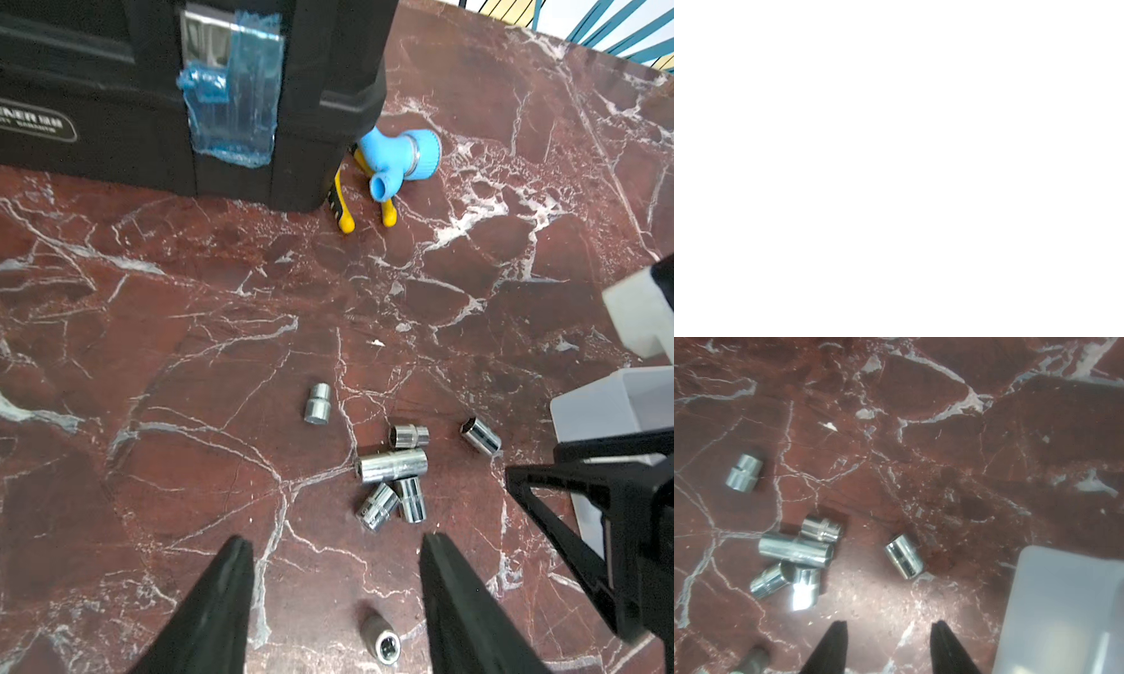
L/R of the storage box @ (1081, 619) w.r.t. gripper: right
